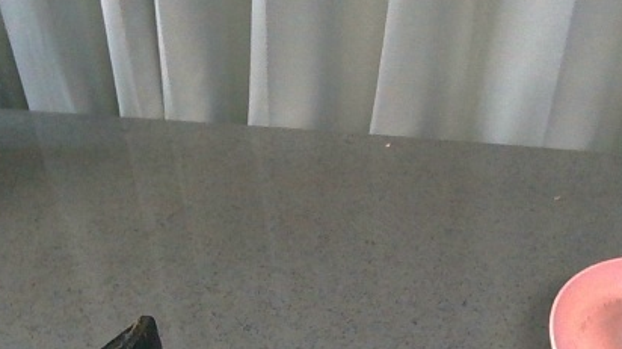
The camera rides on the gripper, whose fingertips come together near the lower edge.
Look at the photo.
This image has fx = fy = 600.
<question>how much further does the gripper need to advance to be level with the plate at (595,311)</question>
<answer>0.282 m</answer>
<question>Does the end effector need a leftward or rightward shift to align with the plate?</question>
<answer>Right</answer>
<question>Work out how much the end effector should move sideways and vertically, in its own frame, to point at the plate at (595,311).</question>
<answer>Right by 0.185 m; down by 0.223 m</answer>
